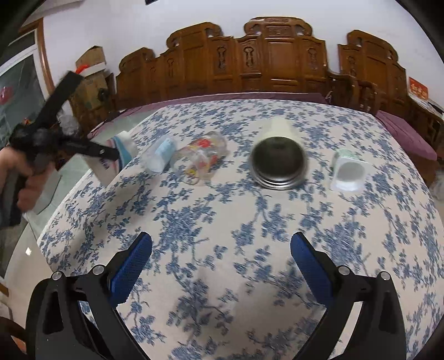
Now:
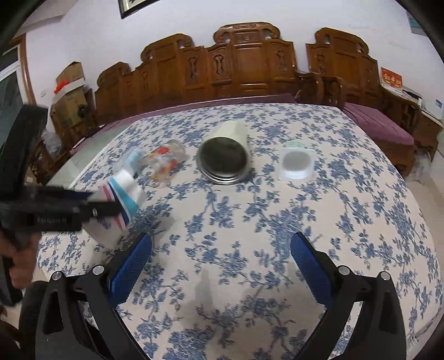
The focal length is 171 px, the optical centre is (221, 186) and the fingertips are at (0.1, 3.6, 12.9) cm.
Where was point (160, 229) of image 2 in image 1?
[202, 237]
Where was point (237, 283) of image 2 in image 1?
[293, 304]
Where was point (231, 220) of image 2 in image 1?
[285, 232]
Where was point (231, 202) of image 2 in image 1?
[284, 211]
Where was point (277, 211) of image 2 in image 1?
[331, 225]
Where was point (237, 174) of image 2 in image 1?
[289, 179]
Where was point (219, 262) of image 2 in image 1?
[274, 281]
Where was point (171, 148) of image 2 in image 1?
[212, 141]
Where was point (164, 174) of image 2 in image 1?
[203, 171]
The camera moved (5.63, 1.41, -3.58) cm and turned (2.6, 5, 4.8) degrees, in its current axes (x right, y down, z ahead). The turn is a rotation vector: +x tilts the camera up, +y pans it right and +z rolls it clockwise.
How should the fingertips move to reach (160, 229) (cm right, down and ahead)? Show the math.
In image 1: (202, 237)
Lens distortion: too large to triangulate
Depth ~ 25.3 cm
Right of the camera ~ -9.5 cm
Down from the camera ~ 6.7 cm
From the fingertips = (right, down, depth) - fingertips = (-9.5, 6.7, 25.3) - (0.1, 3.6, 12.9) = (-9.6, 3.1, 12.4) cm
Would the fingertips close on that exact spot? no
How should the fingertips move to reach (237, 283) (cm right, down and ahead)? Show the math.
In image 1: (293, 304)
Lens distortion: too large to triangulate
Depth ~ 17.7 cm
Right of the camera ~ 2.0 cm
Down from the camera ~ 11.4 cm
From the fingertips = (right, down, depth) - fingertips = (2.0, 11.4, 17.7) - (0.1, 3.6, 12.9) = (1.9, 7.8, 4.8) cm
Would the fingertips close on that exact spot? no
